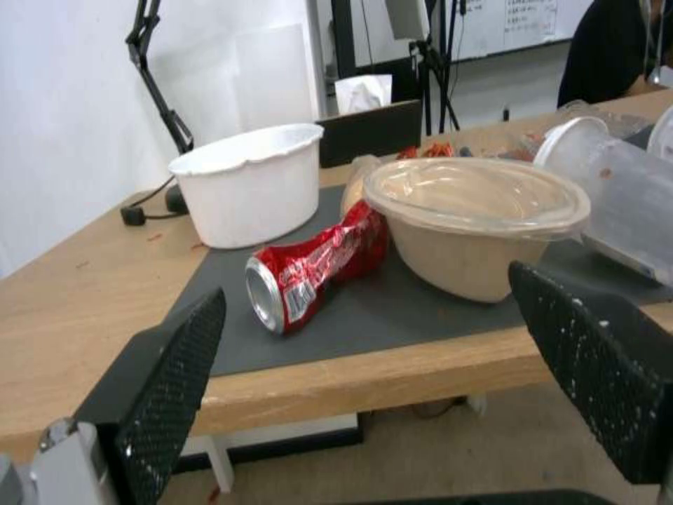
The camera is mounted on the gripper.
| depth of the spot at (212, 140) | 83.3 cm |
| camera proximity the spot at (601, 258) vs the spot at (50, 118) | The spot at (601, 258) |
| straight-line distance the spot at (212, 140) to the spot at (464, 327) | 73.8 cm |
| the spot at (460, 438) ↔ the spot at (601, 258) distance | 93.6 cm |
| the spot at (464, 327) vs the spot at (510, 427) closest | The spot at (464, 327) |
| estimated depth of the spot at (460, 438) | 112.2 cm |
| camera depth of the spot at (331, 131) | 72.2 cm |
